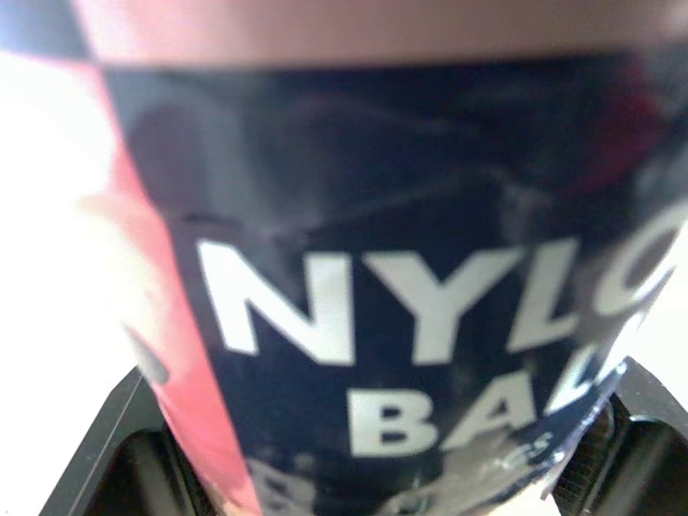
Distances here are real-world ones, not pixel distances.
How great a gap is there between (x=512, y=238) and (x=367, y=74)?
0.019 m

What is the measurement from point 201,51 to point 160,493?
2.48 inches

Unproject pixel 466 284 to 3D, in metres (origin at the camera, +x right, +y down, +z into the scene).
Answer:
(0.011, 0.003, 0.040)

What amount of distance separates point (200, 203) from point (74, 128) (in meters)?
0.013

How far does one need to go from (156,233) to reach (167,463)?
0.040 meters

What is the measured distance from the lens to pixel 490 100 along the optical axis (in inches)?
1.32

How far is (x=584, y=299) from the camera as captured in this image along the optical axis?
44 millimetres

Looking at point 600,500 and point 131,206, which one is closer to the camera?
point 131,206

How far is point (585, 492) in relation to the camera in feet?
0.214

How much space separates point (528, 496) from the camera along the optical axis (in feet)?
0.203

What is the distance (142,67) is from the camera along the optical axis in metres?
0.033

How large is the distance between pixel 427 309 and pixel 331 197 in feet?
0.048

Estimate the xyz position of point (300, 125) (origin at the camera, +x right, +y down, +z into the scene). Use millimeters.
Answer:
(-4, -11, 34)

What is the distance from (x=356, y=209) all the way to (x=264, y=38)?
0.015 m

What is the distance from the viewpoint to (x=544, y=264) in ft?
0.132

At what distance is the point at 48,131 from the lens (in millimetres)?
39

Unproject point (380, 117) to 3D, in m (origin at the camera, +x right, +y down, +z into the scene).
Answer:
(0.003, -0.011, 0.034)

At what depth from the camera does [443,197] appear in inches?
1.42

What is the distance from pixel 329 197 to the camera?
0.036 metres

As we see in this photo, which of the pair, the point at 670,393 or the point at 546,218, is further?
the point at 670,393
